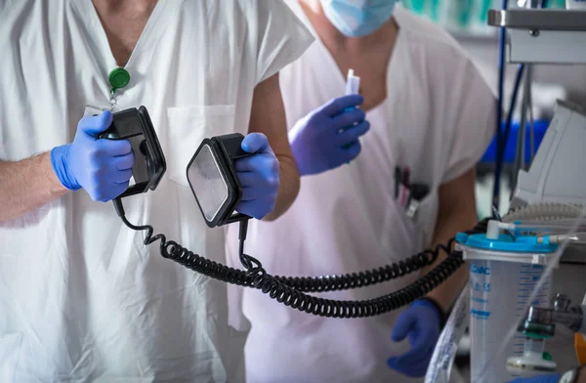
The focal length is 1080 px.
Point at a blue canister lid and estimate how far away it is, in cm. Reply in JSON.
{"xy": [506, 243], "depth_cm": 154.6}
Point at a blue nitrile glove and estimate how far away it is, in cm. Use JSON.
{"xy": [94, 160], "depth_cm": 144.5}
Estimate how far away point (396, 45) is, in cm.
212.0
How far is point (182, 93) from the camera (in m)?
1.645
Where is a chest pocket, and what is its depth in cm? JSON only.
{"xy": [192, 134], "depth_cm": 164.6}
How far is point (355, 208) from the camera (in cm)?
204.0
